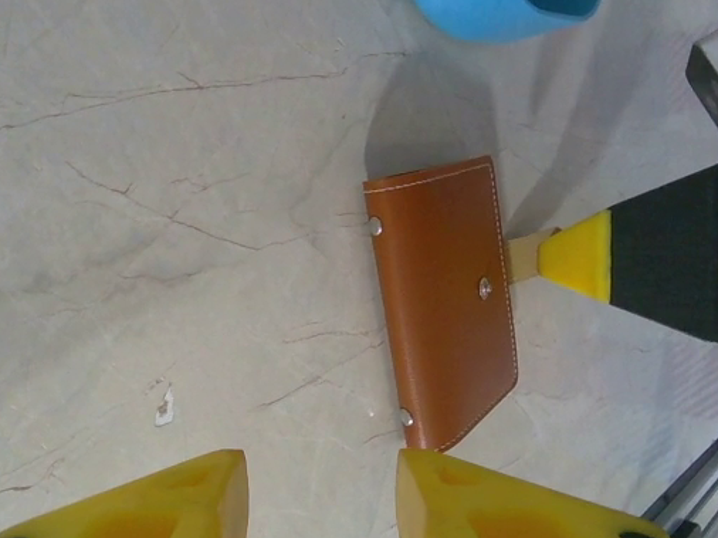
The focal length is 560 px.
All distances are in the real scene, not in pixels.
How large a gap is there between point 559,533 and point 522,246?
8.49 inches

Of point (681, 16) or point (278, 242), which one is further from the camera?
point (681, 16)

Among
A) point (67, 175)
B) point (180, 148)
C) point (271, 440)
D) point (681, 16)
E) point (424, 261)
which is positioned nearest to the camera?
point (67, 175)

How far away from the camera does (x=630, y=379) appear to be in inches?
15.45

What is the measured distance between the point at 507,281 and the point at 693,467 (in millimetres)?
369

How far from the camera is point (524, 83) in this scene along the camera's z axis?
291 millimetres

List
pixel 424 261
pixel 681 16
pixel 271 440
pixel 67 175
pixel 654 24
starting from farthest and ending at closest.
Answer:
pixel 681 16 > pixel 654 24 > pixel 424 261 > pixel 271 440 > pixel 67 175

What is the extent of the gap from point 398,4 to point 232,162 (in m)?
0.104

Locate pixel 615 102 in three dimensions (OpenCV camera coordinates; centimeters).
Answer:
(16.6, -10.8, 37.3)

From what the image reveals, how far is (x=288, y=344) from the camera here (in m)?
0.182

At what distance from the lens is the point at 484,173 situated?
0.237 metres

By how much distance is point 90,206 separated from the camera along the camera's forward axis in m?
0.136

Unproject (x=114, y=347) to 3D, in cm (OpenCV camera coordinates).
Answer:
(-6.4, 2.0, 14.1)

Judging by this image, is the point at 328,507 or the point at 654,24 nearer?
the point at 328,507

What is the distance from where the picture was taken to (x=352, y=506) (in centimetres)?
20.4

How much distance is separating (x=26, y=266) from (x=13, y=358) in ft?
0.072

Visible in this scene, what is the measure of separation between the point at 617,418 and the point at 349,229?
272 millimetres

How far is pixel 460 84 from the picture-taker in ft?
0.821

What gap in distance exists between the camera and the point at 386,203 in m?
0.197

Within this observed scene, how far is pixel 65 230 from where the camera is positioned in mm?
132

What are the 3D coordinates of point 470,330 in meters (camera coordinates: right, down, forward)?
(0.044, 0.024, 0.227)

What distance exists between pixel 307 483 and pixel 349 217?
9.3 cm

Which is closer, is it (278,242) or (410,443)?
(278,242)
